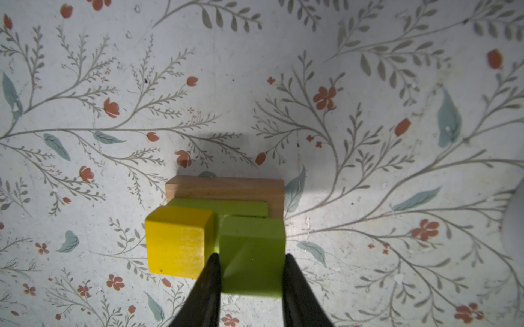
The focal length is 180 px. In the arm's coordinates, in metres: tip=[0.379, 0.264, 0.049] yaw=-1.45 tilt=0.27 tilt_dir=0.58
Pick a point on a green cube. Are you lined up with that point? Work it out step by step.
Green cube: at (252, 245)
Going straight down, the gripper lands at: (250, 264)
Offset right in the image ≈ 0.002 m
Offset up in the image ≈ 0.016 m
Image right, in the arm's axes = (cos(yaw), sin(yaw)) = (cos(-1.45), sin(-1.45)) = (0.121, -0.993)
Image up, in the arm's axes = (-sin(yaw), cos(yaw)) = (0.993, 0.121)
Move = offset right × image right + offset up × image up = 0.002 × (0.121, -0.993) + 0.016 × (0.993, 0.121) = (0.016, 0.000) m
New position = tip + move = (0.379, 0.264) + (0.016, 0.000) = (0.395, 0.264) m
Length of the move = √(0.016² + 0.000²) = 0.016 m
Lined up (within 0.02 m)? 0.016 < 0.02, so yes
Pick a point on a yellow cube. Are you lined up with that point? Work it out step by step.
Yellow cube: at (179, 227)
Going straight down, the gripper lands at: (250, 264)
Offset right in the image ≈ -0.033 m
Offset up in the image ≈ 0.022 m
Image right, in the arm's axes = (cos(yaw), sin(yaw)) = (cos(-1.45), sin(-1.45)) = (0.121, -0.993)
Image up, in the arm's axes = (-sin(yaw), cos(yaw)) = (0.993, 0.121)
Move = offset right × image right + offset up × image up = -0.033 × (0.121, -0.993) + 0.022 × (0.993, 0.121) = (0.018, 0.035) m
New position = tip + move = (0.379, 0.264) + (0.018, 0.035) = (0.397, 0.299) m
Length of the move = √(0.018² + 0.035²) = 0.039 m
Lined up (within 0.02 m)? 0.039 ≥ 0.02, so no
